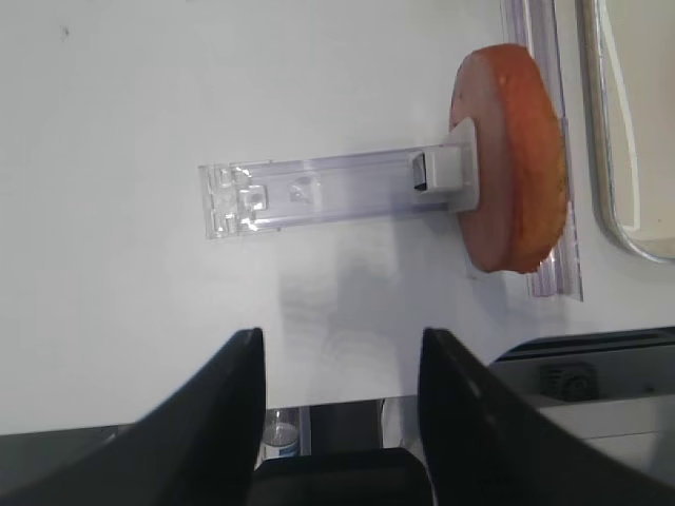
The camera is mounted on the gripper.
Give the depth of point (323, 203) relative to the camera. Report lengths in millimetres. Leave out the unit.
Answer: 269
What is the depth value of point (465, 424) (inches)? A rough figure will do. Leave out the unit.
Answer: 3
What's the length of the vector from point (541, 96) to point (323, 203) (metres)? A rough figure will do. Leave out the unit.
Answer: 0.13
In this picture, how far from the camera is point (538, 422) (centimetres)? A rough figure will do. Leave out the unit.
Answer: 8
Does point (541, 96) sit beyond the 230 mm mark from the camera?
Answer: No.
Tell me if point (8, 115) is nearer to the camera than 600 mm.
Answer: Yes.
